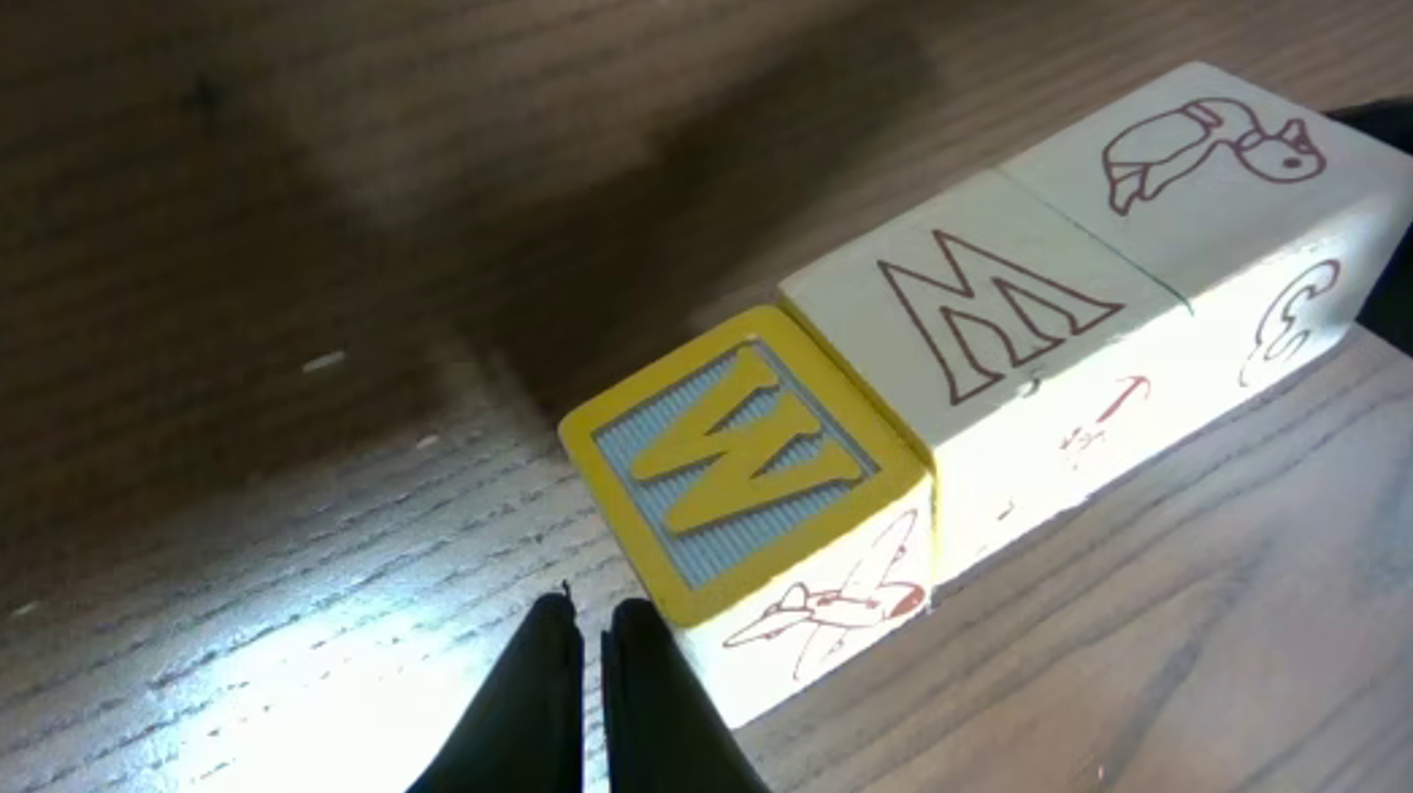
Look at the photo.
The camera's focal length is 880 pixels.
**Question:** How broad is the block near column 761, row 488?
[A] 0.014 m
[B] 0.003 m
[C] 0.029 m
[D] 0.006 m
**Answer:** [C] 0.029 m

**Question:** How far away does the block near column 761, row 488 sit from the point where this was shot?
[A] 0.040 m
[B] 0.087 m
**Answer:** [B] 0.087 m

